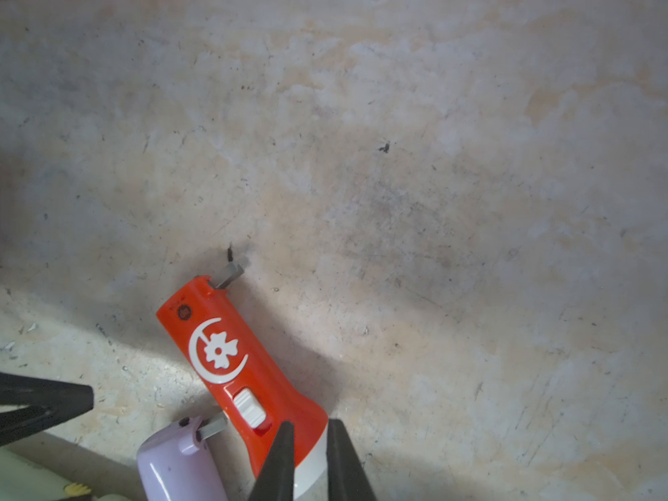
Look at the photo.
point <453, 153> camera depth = 0.17 m.
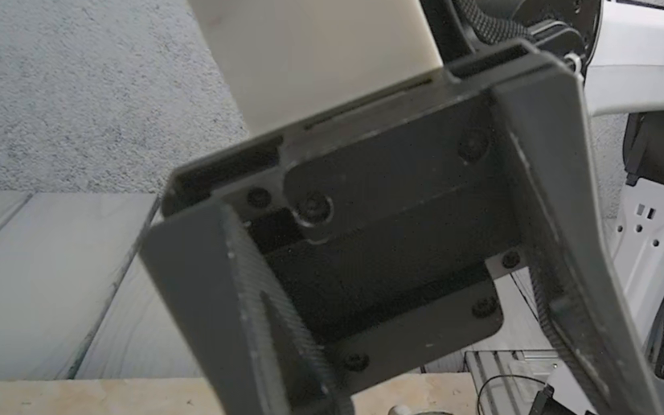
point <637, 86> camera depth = 0.33 m.
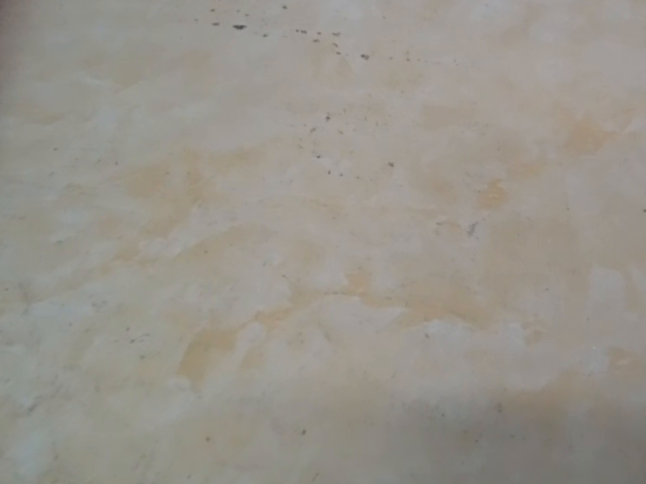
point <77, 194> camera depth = 0.25 m.
